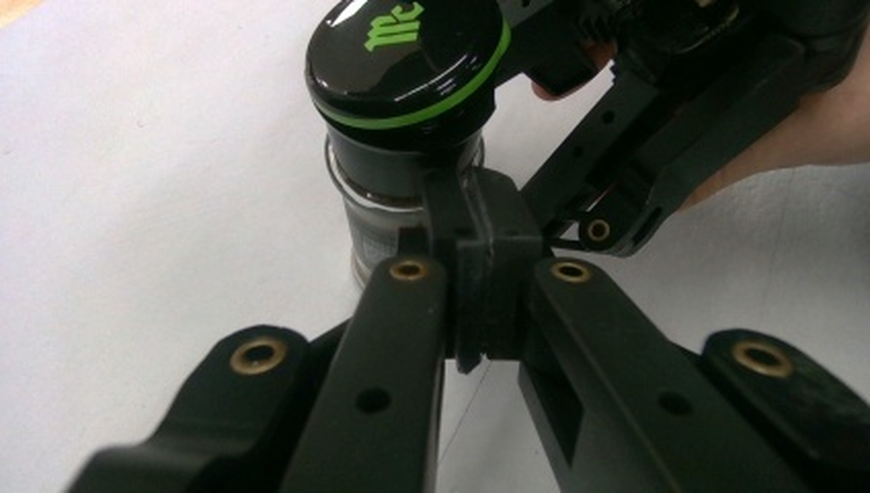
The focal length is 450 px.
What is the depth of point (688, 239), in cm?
20.2
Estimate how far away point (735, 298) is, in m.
0.19
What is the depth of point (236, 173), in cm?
20.2
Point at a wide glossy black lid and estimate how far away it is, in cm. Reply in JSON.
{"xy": [403, 56], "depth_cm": 8.6}
